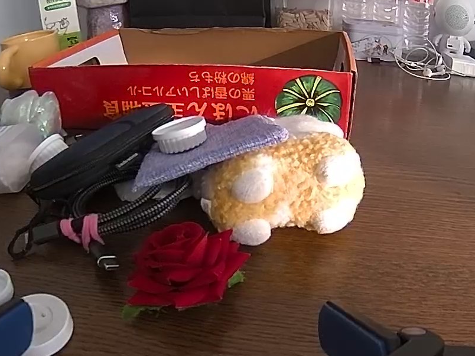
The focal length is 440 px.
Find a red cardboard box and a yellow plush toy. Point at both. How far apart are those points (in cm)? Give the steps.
Red cardboard box: at (194, 87), depth ≈ 38.5 cm
Yellow plush toy: at (289, 184), depth ≈ 24.7 cm
Offset in the image plane ≈ 10.4 cm
Depth offset = 38.5 − 24.7 = 13.8 cm
Straight-line distance = √(offset in the image plane² + depth offset²) = √(10.4² + 13.8²) = 17.3 cm
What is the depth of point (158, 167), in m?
0.275
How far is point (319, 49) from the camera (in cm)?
53.4
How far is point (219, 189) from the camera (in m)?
0.252
